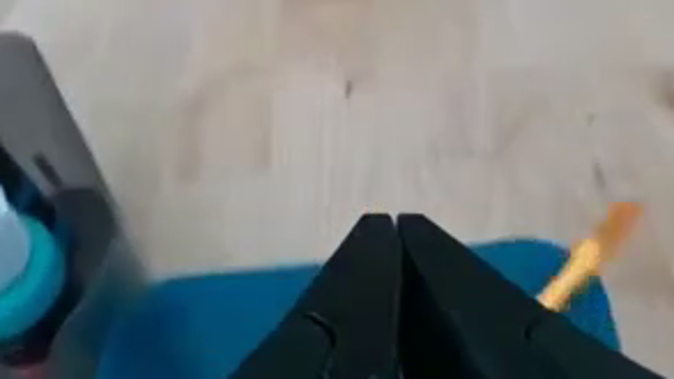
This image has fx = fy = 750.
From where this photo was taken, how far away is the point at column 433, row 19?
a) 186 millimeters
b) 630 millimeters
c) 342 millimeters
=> c
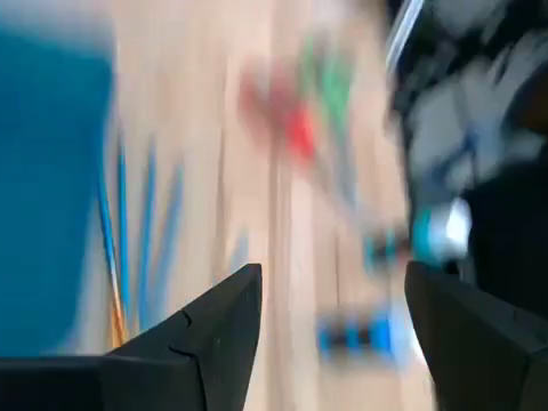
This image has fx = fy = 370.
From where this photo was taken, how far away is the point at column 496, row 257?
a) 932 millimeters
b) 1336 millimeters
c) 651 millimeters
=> c
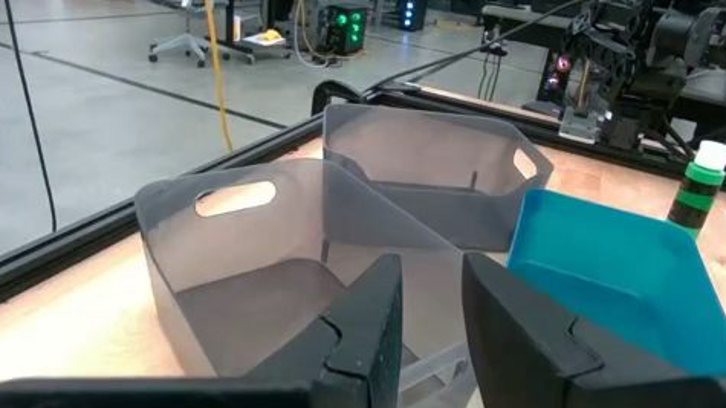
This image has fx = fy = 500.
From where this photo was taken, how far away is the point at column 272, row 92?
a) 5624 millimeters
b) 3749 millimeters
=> b
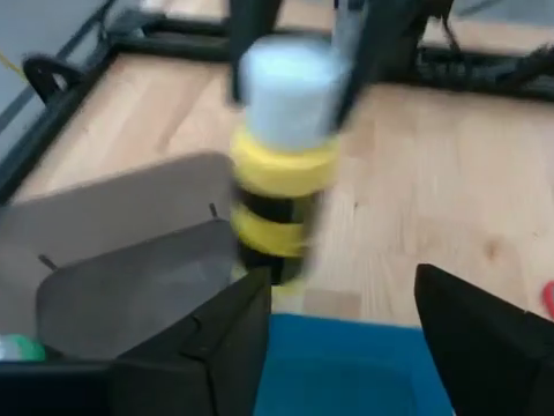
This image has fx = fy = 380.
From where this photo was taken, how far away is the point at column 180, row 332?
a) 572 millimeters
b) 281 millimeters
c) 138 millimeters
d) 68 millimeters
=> d
